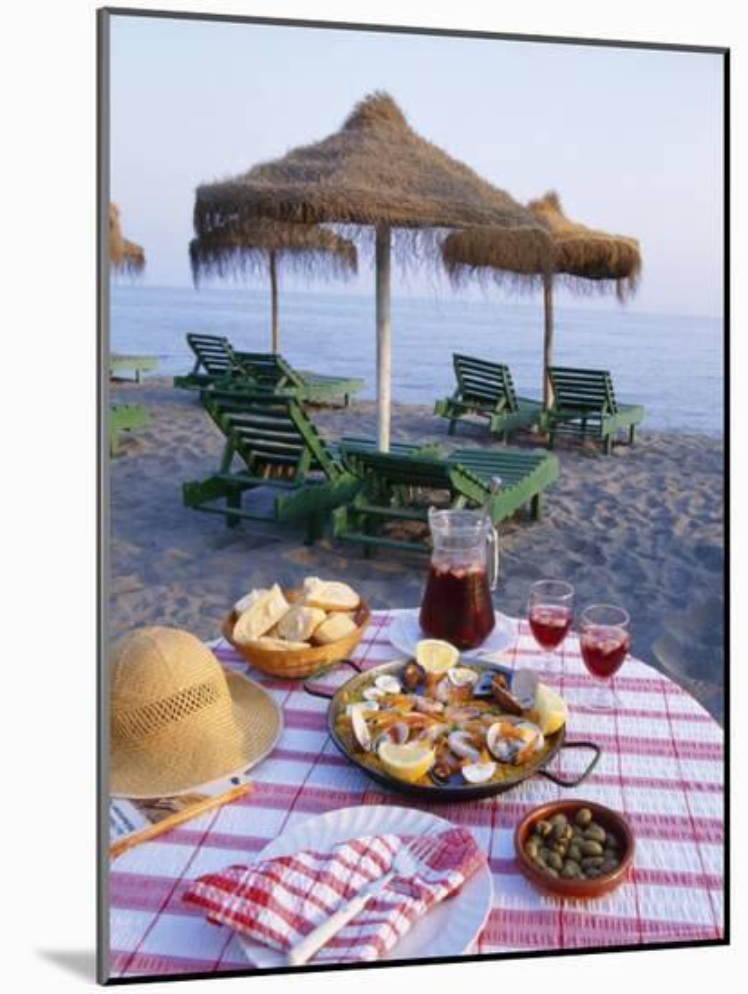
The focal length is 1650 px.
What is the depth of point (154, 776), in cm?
192.4
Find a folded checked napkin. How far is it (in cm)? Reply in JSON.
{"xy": [329, 886], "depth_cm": 172.8}
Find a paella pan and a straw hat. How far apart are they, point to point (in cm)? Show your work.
Paella pan: at (445, 729), depth ≈ 195.8 cm
Straw hat: at (181, 716), depth ≈ 194.5 cm
Gap in the image plane ≈ 31.2 cm
Depth gap = 195.8 - 194.5 = 1.3 cm
Total distance = √(gap in the image plane² + depth gap²) = √(31.2² + 1.3²) = 31.2 cm
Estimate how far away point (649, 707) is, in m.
2.130
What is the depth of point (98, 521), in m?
2.133
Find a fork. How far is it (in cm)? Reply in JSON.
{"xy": [364, 897], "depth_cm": 171.4}
